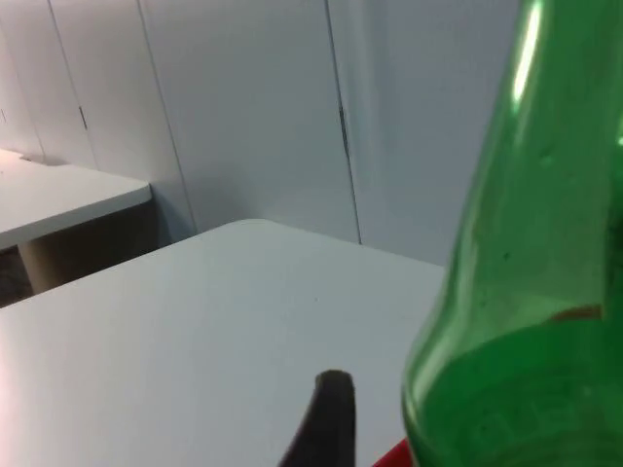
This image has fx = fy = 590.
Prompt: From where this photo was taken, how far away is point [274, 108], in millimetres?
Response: around 655 mm

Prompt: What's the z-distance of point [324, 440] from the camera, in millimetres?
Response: around 84 mm

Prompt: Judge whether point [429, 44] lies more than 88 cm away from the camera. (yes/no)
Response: no

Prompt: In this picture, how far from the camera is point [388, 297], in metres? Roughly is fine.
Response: around 0.50 m

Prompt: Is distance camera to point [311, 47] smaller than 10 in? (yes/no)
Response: no

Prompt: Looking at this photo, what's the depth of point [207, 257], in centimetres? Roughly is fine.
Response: around 67 cm

